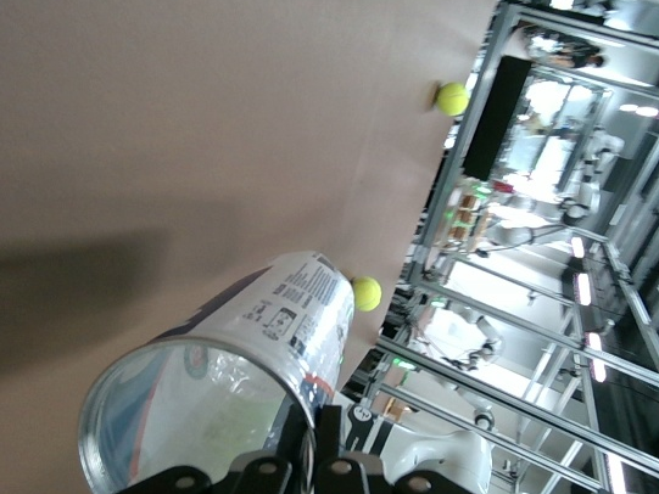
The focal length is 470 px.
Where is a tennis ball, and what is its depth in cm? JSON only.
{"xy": [453, 96], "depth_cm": 99.4}
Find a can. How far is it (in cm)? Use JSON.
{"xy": [234, 382], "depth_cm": 18.9}
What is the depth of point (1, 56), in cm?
19.1
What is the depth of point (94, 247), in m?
0.28
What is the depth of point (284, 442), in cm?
13.6
